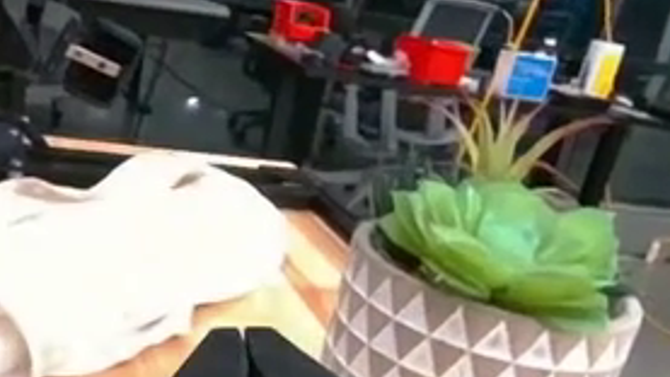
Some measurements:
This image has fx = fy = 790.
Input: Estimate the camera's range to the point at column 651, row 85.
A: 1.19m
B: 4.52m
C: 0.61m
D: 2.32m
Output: B
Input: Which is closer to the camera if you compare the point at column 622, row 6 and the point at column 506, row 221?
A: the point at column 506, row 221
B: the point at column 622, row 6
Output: A
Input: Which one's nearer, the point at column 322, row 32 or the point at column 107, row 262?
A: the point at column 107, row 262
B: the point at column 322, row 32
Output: A
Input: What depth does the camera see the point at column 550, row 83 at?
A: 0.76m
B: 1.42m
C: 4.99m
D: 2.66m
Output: D
